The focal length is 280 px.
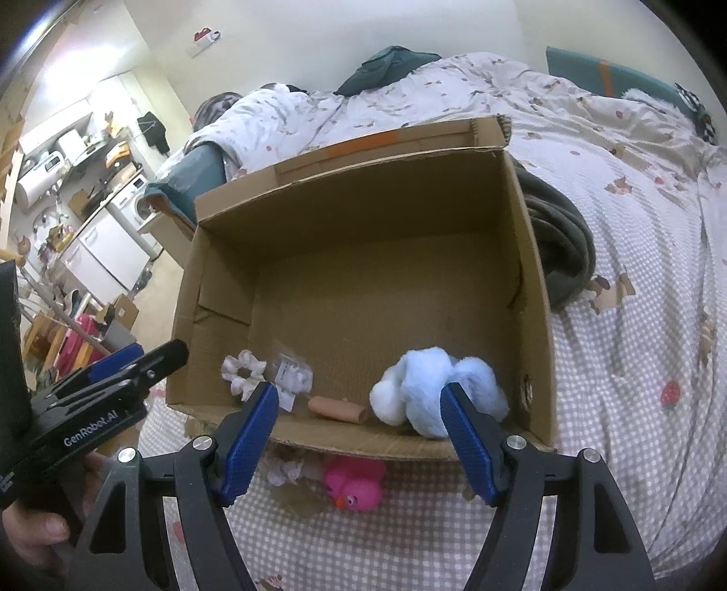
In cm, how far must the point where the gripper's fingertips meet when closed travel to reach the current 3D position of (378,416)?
5.4

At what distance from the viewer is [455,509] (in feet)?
0.49

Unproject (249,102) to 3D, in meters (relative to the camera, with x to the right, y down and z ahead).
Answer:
(-0.431, -0.822, 0.783)

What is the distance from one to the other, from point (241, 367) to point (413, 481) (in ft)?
0.63

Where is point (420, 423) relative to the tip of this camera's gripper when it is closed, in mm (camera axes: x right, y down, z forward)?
(32, 25, 19)

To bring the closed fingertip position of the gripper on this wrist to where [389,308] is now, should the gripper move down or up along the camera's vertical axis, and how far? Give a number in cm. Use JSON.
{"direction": "up", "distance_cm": 4.2}

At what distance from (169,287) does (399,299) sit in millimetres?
2083

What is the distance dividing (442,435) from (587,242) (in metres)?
0.22

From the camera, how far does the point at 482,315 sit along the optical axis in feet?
0.72

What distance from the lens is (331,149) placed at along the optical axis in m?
0.34

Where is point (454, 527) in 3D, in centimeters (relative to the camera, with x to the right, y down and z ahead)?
(6.2, 14.3, 14.0)

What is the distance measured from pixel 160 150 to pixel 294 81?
7.437 ft

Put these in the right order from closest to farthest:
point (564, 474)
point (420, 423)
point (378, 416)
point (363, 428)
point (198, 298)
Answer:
point (564, 474) → point (420, 423) → point (378, 416) → point (363, 428) → point (198, 298)

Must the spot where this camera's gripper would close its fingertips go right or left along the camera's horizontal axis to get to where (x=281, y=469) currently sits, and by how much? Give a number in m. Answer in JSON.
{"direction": "left", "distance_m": 0.059}

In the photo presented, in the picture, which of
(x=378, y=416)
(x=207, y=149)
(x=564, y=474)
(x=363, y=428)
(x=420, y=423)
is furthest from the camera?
(x=207, y=149)

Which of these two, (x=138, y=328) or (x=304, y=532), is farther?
(x=138, y=328)

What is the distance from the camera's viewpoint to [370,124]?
75.8 cm

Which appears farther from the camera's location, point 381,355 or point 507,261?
point 381,355

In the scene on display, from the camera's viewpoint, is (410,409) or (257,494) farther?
(257,494)

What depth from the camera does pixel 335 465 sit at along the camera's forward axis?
0.18 m

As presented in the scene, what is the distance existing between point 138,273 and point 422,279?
287.6cm

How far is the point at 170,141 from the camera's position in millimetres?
2258

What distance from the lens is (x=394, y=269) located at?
0.26 m

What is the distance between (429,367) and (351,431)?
0.264 feet

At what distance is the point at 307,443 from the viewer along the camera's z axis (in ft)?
0.48

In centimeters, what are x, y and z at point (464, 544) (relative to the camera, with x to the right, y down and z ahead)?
(6.7, 14.9, 12.7)

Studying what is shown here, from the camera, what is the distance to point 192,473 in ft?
0.19
